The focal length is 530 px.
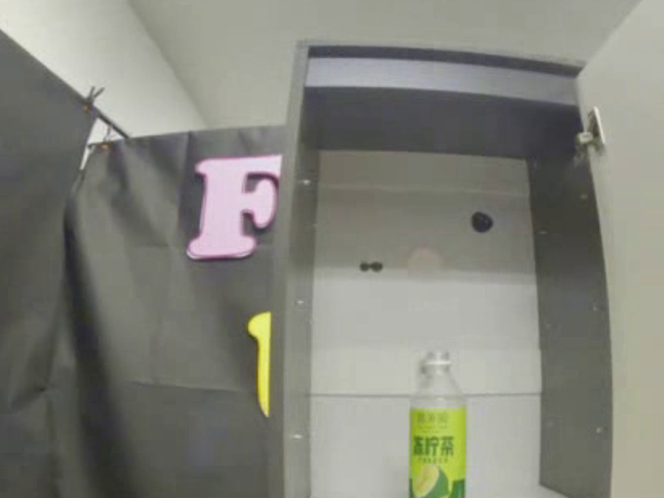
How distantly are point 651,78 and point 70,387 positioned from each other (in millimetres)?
1312

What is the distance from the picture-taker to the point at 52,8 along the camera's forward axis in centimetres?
181.9

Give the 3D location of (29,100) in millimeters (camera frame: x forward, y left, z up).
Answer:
(1246, 864, 518)

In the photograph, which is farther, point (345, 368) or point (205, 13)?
point (205, 13)

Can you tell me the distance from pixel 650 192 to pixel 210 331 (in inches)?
40.00

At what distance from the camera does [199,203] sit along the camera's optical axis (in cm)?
142.6

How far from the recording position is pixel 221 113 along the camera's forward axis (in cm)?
382.9

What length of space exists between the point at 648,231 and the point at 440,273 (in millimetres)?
418

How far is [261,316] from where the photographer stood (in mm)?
1224

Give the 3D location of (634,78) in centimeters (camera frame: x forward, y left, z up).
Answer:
(47.5, -32.3, 23.2)

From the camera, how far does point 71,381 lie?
1.113 m

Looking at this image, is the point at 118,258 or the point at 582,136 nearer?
the point at 582,136

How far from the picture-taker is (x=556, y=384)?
67.8 cm

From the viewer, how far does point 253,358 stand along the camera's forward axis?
116.0 cm

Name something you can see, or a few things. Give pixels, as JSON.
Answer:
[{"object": "cabinet", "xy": [302, 308]}, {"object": "clear bottle", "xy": [437, 440]}]

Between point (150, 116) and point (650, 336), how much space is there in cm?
290.3

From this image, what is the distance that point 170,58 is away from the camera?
3.159 metres

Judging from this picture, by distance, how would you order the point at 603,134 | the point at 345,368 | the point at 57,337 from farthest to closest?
the point at 57,337, the point at 345,368, the point at 603,134
